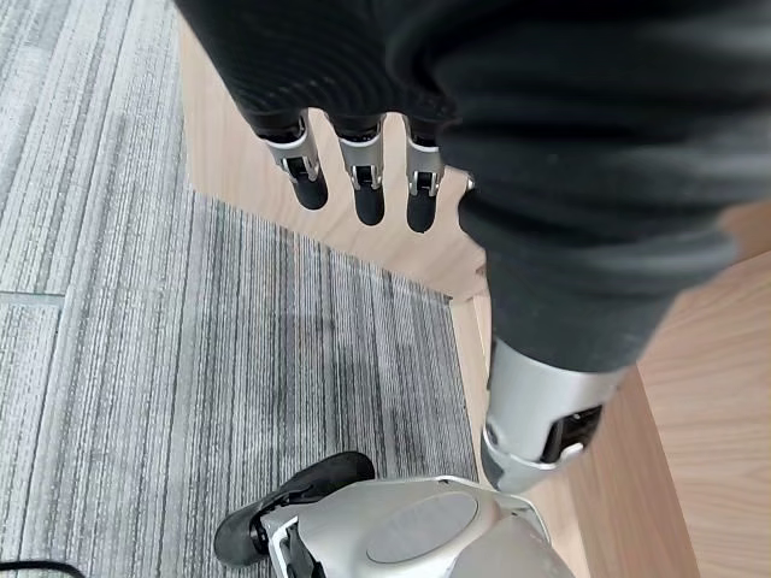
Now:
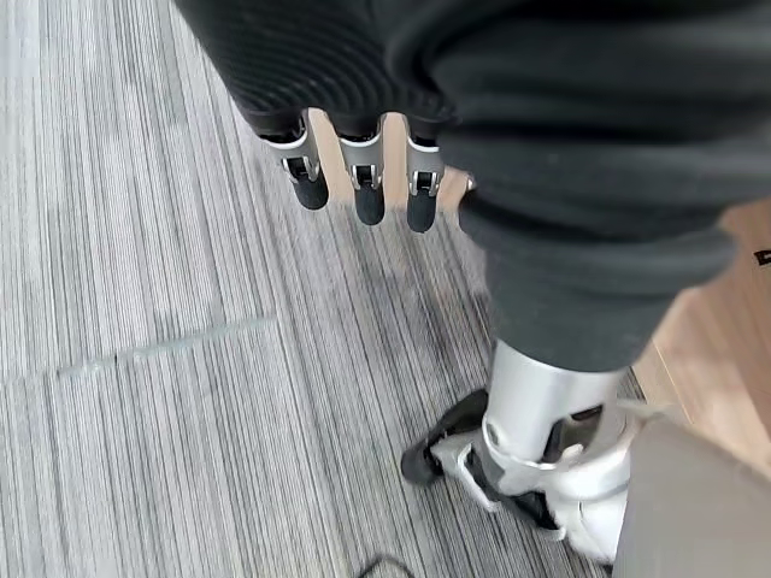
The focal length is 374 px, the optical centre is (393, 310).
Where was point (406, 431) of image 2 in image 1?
[193, 495]
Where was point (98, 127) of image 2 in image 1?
out of view
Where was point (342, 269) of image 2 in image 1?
[184, 270]
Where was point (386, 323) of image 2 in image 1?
[217, 349]
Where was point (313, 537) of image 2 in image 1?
out of view
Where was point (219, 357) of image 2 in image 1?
out of view
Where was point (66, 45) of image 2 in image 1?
out of view
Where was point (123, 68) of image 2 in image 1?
out of view
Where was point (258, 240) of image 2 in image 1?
[82, 202]
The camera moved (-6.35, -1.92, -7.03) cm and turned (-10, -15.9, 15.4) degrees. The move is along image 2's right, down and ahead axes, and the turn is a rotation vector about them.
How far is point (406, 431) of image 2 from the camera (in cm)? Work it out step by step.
Same point in image 1: (193, 495)
Lens distortion: small
With the camera's turn undone = (193, 495) rotated by (10, 15.9, -15.4) degrees = (358, 435)
Shift in x = 358 − 406 = -48 px
Pixels from centre = 358 − 393 = -35 px
Depth = (focal length × move right − pixels from centre × move ahead) / shift = (374 × (-6.35) − (-35) × (-7.03)) / (-48) = (-2374.9 − 246.05) / (-48) = -2620.95 / (-48) = 54.6 cm
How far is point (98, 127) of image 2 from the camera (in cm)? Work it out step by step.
Same point in image 1: out of view, so can't triangulate
Depth ≈ 64.4 cm
